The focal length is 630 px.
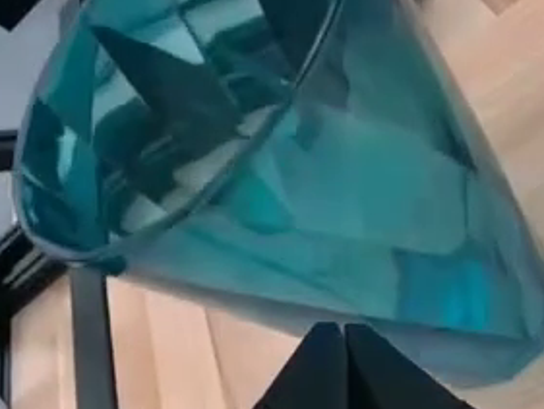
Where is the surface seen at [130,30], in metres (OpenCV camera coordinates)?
(-0.034, -0.042, 0.155)

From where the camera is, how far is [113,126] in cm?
15.4

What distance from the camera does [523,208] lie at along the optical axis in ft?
0.77

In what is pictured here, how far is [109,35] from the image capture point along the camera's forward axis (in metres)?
0.15

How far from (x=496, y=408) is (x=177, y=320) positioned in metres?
0.24

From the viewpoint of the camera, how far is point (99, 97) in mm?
154

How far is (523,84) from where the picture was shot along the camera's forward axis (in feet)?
0.85

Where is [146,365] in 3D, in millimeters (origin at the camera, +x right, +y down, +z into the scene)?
(-80, 103, 397)

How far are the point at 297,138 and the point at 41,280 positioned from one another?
17.96 inches

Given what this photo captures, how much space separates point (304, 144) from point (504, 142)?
17.6 cm

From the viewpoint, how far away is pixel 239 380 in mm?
343

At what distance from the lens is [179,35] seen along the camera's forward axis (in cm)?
15.7

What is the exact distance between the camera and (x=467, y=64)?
0.28 metres

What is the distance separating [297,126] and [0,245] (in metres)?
0.48

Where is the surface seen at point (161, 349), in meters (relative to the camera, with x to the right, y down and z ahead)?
(-0.069, 0.092, 0.395)

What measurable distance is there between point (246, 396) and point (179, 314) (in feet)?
0.28

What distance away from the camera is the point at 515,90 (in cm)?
26.0
